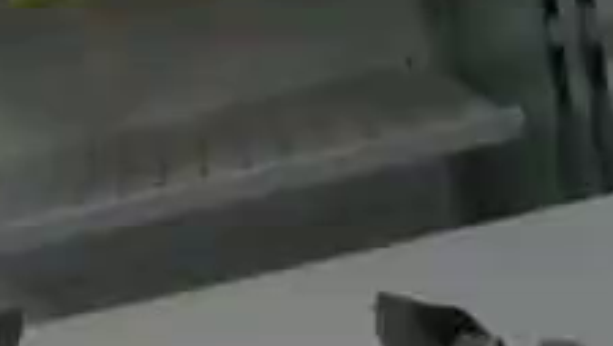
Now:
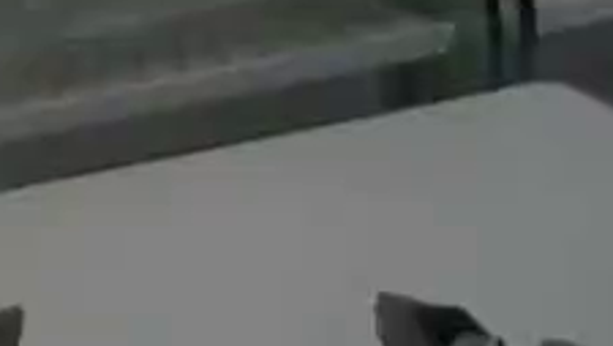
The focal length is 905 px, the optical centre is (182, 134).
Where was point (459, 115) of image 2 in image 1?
[542, 225]
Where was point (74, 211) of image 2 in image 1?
[146, 335]
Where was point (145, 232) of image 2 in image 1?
out of view
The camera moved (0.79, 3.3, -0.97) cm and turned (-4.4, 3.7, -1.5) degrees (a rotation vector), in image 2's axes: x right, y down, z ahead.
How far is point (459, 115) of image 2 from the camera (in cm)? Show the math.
Same point in image 1: (542, 225)
Lens distortion: small
With the camera's turn undone = (542, 225) rotated by (4.4, -3.7, 1.5) degrees = (473, 162)
Parallax in y = 162 - 115 = 47 px
Pixels from centre = 162 - 134 = 28 px
Depth = (focal length × move down - pixels from centre × move ahead) / parallax = (905 × 3.3 - 28 × (-0.97)) / 47 = (2986.5 - (-27.16)) / 47 = 3013.66 / 47 = 64.1 cm
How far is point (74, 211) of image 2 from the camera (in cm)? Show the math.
Same point in image 1: (146, 335)
Lens distortion: small
With the camera's turn undone = (146, 335) rotated by (4.4, -3.7, 1.5) degrees = (84, 262)
Parallax in y = 262 - 211 = 51 px
Pixels from centre = 262 - 134 = 128 px
Depth = (focal length × move down - pixels from centre × move ahead) / parallax = (905 × 3.3 - 128 × (-0.97)) / 51 = (2986.5 - (-124.16)) / 51 = 3110.66 / 51 = 61.0 cm
